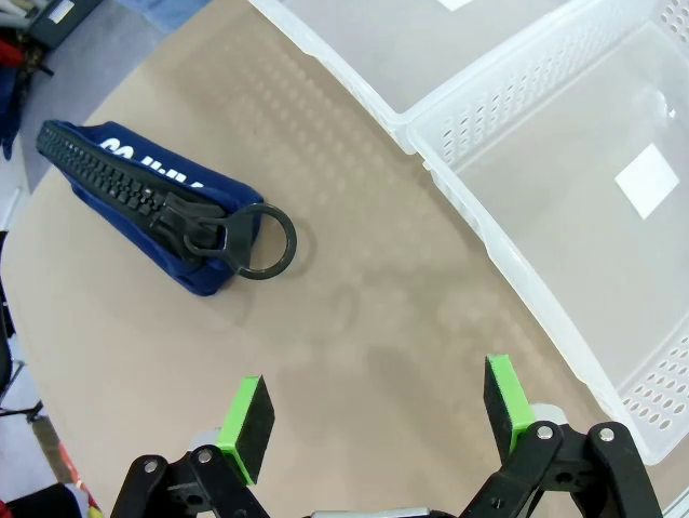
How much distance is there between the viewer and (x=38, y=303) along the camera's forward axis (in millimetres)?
321

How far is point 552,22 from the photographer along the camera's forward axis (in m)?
0.167

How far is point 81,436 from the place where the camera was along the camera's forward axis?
0.960ft

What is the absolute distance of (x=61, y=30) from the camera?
5.504ft

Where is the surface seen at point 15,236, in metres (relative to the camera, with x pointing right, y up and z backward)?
(-0.386, 0.029, -0.344)

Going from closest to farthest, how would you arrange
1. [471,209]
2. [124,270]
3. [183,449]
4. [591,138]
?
[471,209], [591,138], [183,449], [124,270]

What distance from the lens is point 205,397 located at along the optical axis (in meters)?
0.267

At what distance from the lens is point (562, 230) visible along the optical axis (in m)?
0.224

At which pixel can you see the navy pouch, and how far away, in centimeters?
(151, 206), 20.4 centimeters

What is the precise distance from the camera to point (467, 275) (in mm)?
237

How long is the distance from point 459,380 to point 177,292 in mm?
212

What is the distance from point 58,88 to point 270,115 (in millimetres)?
2317

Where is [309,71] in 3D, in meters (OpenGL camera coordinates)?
(-0.027, 0.144, -0.278)

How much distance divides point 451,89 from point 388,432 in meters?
0.206

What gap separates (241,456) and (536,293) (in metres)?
0.136

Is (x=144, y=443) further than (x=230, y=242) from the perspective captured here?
Yes

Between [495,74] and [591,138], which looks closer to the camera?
[495,74]

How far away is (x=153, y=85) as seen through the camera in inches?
12.31
